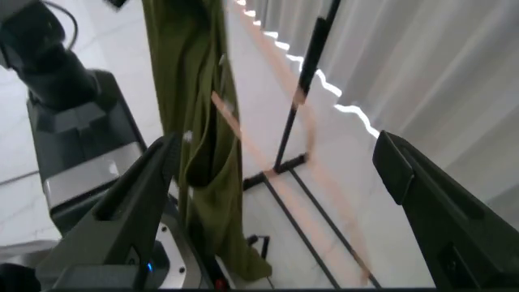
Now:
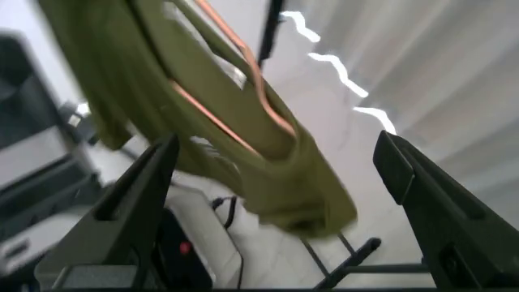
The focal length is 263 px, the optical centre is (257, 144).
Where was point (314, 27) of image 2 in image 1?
[336, 82]
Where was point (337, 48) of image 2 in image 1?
[360, 100]
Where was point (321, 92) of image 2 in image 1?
[346, 139]
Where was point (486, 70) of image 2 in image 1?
[513, 115]
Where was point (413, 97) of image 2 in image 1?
[439, 144]
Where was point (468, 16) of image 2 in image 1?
[486, 67]
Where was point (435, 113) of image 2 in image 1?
[464, 158]
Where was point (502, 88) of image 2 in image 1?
out of view
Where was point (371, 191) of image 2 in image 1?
[406, 238]
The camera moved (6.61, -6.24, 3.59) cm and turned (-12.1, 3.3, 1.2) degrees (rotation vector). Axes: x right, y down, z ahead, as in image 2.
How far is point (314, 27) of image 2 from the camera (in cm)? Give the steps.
Same point in image 1: (336, 82)
Lens distortion: small
With the camera's turn undone = (336, 82) rotated by (12.1, -3.3, -1.2) degrees = (323, 19)
Disparity in x = 323 - 314 = 9 px, too small to triangulate
Depth by eye ≈ 150.8 cm
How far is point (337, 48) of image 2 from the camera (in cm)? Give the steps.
Same point in image 1: (360, 100)
Lens distortion: small
With the camera's turn undone = (360, 100) rotated by (12.1, -3.3, -1.2) degrees = (347, 39)
Disparity in x = 347 - 337 = 10 px
Pixels from centre = 347 - 257 = 90 px
Depth = (focal length * move right - pixels from centre * move ahead) / disparity = (263 * 6.61 - 90 * 3.59) / 10 = (1738.43 - 323.1) / 10 = 1415.33 / 10 = 141.5 cm
